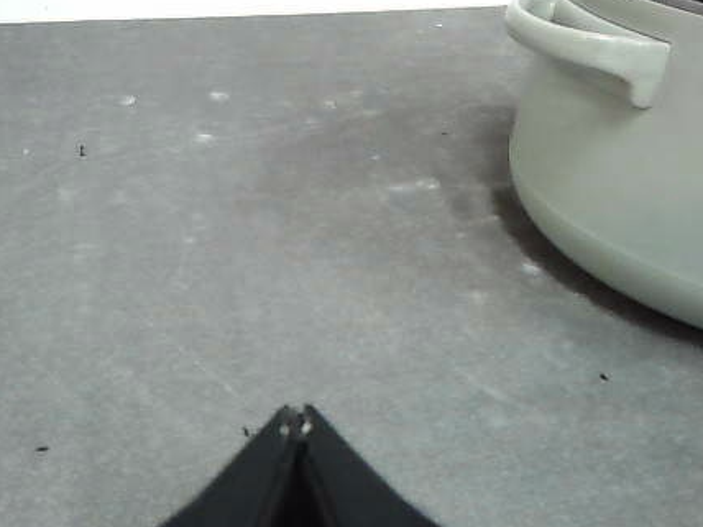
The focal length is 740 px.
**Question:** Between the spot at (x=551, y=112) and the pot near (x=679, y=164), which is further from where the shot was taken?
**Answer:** spot at (x=551, y=112)

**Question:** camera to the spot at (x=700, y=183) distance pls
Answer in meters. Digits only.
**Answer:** 0.290

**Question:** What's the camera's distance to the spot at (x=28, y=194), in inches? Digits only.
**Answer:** 16.0

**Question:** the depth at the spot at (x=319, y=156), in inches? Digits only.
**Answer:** 18.4

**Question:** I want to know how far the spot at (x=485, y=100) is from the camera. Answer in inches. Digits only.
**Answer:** 21.9

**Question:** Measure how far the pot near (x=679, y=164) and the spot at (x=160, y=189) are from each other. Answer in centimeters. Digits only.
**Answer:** 26.5

